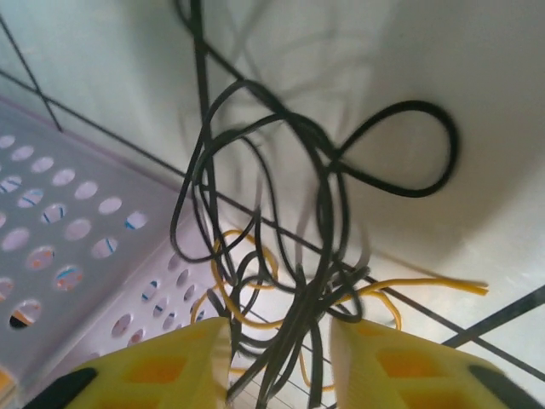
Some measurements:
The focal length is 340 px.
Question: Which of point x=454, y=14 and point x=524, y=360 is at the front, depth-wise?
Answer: point x=454, y=14

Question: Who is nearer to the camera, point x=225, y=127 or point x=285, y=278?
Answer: point x=225, y=127

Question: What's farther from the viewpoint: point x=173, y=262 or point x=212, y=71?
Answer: point x=173, y=262

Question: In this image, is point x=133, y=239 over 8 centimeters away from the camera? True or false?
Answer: true

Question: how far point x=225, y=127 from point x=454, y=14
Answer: 6.5 centimeters

